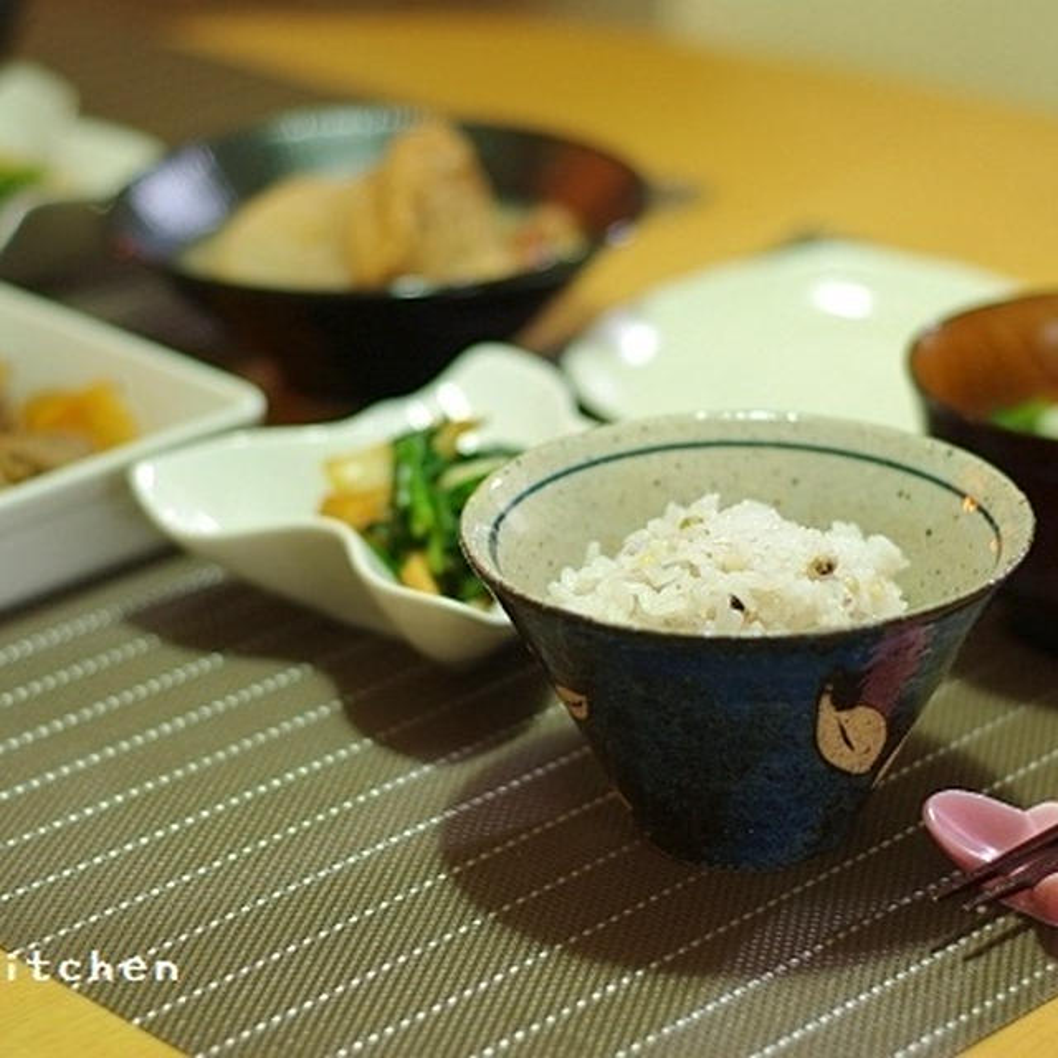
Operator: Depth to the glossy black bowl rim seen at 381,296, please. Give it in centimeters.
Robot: 97.4
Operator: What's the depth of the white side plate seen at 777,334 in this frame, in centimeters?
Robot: 103.7
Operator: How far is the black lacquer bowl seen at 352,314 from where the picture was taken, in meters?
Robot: 0.980
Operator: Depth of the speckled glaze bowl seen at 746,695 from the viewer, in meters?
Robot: 0.738
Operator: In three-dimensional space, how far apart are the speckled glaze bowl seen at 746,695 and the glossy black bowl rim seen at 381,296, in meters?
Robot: 0.275
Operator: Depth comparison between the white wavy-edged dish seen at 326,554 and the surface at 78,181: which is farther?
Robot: surface at 78,181
